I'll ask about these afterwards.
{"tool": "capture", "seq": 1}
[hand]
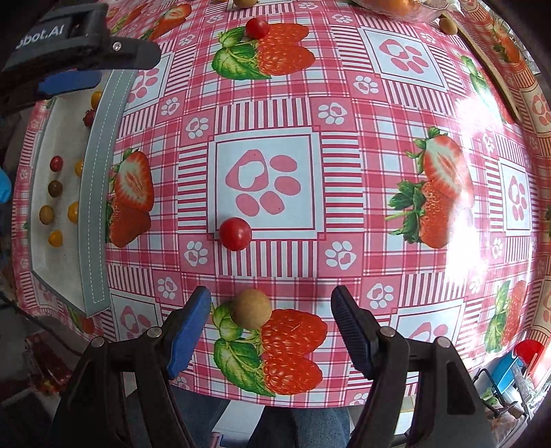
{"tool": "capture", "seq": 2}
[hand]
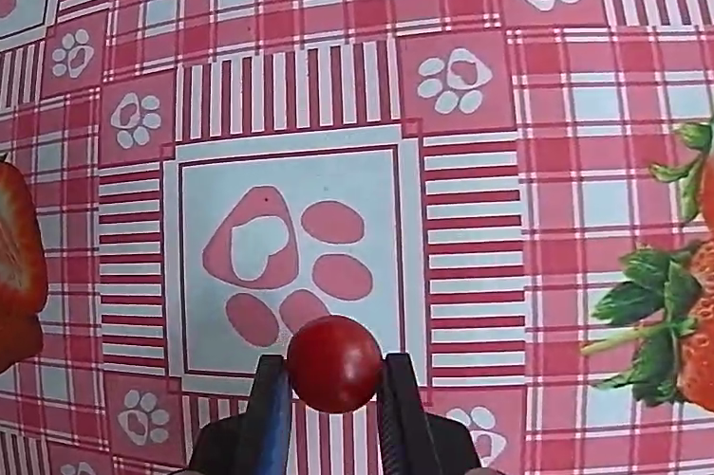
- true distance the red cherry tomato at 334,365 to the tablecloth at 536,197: 7.0 cm
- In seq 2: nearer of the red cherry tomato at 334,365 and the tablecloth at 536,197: The red cherry tomato
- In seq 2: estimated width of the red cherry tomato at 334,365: 1.9 cm
